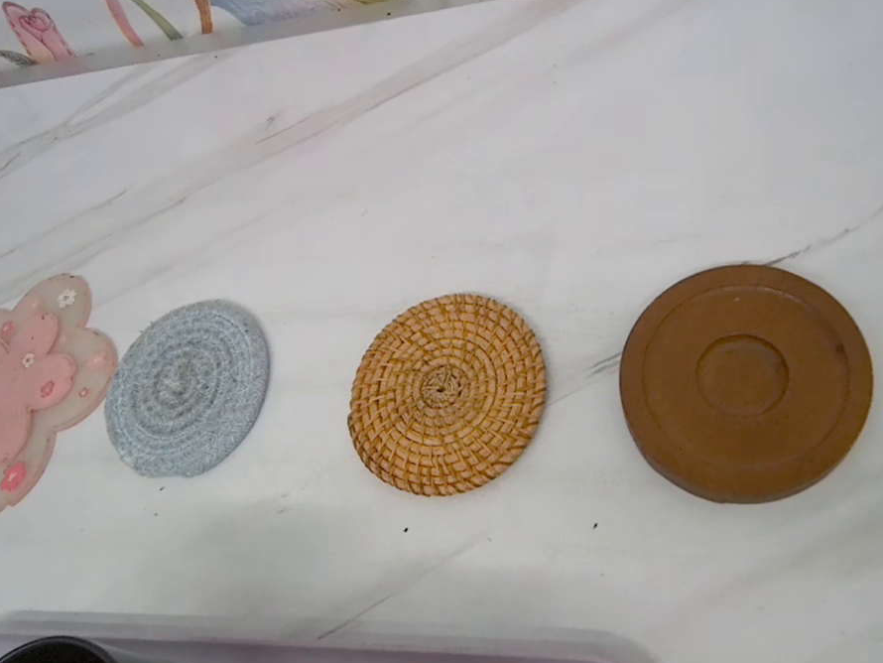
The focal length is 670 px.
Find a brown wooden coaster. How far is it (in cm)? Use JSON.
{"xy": [747, 382], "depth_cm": 30.6}
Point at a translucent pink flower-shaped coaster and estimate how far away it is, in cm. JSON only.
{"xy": [26, 365], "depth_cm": 43.7}
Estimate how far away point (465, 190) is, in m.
0.400
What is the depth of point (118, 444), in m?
0.391
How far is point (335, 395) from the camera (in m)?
0.369
